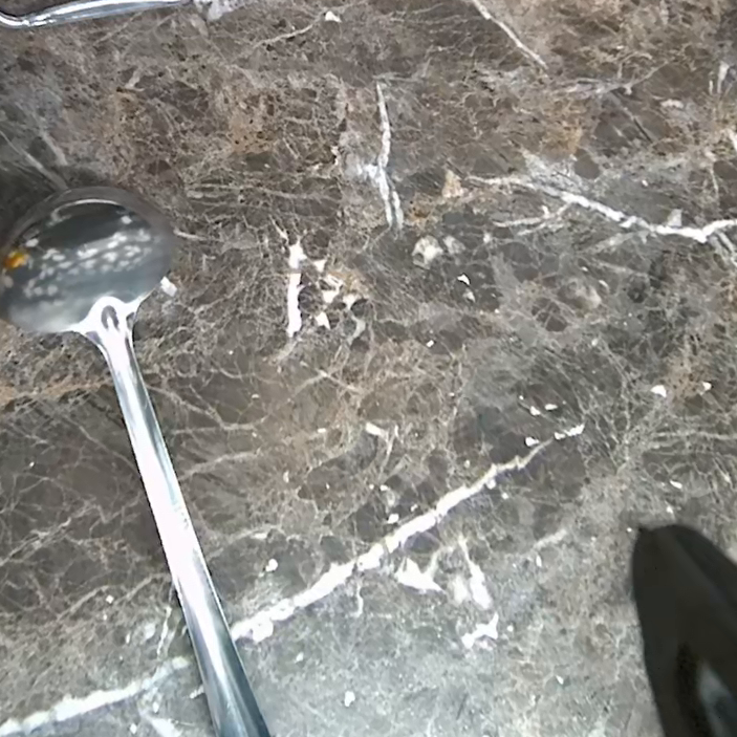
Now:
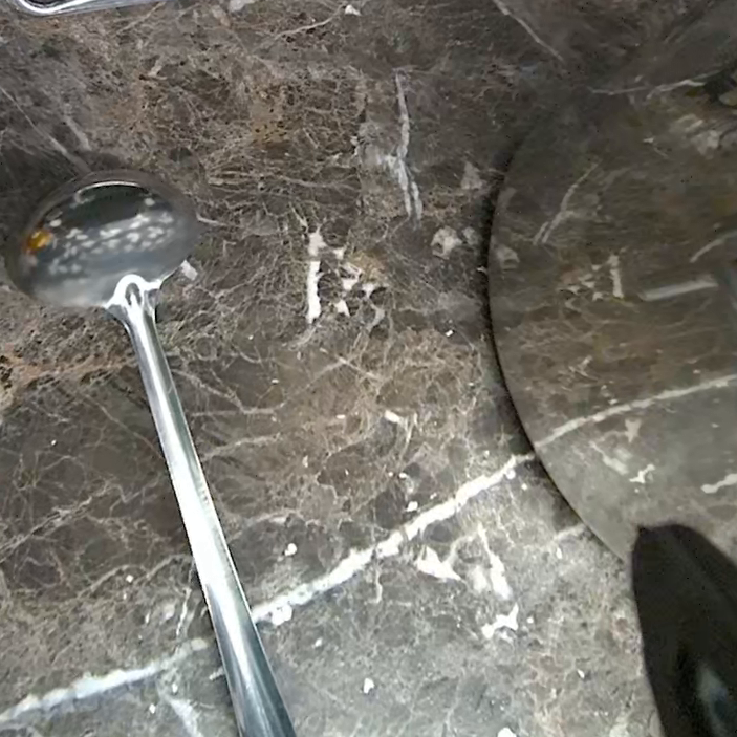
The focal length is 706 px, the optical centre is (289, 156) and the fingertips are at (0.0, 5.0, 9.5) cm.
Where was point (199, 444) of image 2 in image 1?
[179, 462]
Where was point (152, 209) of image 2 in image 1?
[129, 227]
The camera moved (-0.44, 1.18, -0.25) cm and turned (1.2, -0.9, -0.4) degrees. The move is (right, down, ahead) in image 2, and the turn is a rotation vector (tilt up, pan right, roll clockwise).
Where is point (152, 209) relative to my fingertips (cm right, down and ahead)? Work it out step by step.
In image 1: (129, 227)
Lens distortion: small
Without the rotation = (129, 227) rotated by (-1.2, 0.9, 0.4) degrees = (140, 241)
Disparity in y = 241 - 209 = 32 px
Pixels from centre = 241 - 156 = 85 px
Depth = (focal length * move down - pixels from centre * move ahead) / disparity = (706 * 1.18 - 85 * (-0.25)) / 32 = (833.08 - (-21.25)) / 32 = 854.33 / 32 = 26.7 cm
Right of the camera = (x - centre x) * depth / focal length = (152 - 289) * 26.7 / 706 = -5.2 cm
Down from the camera = (y - centre y) * depth / focal length = (209 - 156) * 26.7 / 706 = 2.0 cm
From the fingertips = (right, down, depth) - fingertips = (-5.2, 2.0, 26.7) - (0.0, 5.0, 9.5) = (-5.2, -3.0, 17.2) cm
Would closing now pinch that exact spot? no
